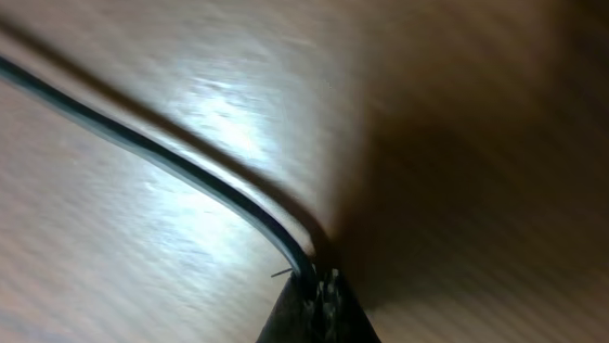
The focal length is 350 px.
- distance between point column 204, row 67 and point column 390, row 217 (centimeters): 5
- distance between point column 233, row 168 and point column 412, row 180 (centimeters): 4
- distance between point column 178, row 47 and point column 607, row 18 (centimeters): 8
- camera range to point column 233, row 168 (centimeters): 9
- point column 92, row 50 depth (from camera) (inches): 3
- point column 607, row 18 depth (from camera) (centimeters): 6
